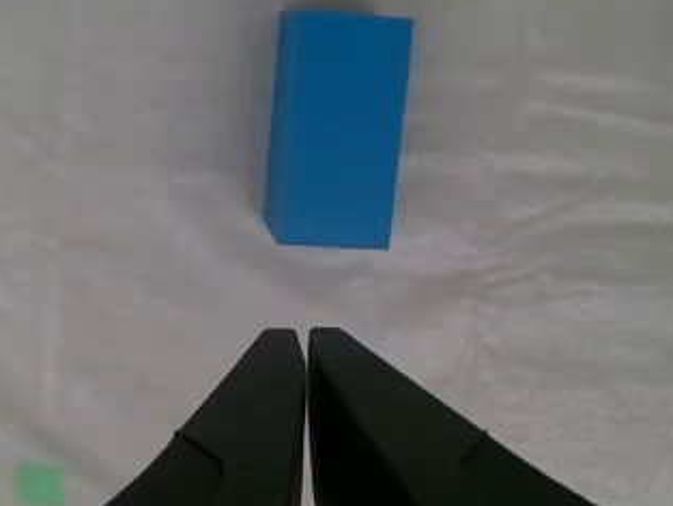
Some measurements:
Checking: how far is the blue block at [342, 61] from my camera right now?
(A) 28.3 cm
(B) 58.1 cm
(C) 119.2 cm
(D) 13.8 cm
A

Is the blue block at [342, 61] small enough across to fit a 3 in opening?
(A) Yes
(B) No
A

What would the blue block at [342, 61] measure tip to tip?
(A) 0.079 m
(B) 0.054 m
A

